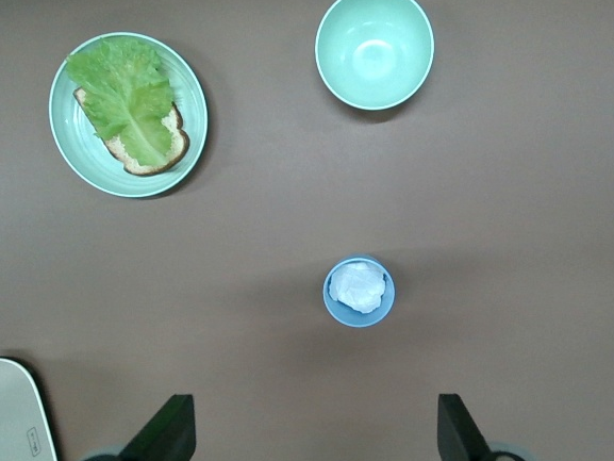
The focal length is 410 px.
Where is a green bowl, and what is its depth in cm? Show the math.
Location: (375, 45)
Edges: (315, 48), (433, 48)
Size in the image = 433 - 315 = 118 px
Real size ~ 13.8 cm
Distance from the camera = focal length * real size / size in the image = 410 * 13.8 / 118 = 47.9 cm
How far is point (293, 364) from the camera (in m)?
0.58
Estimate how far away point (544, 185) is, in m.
0.54
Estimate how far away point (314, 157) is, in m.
0.54
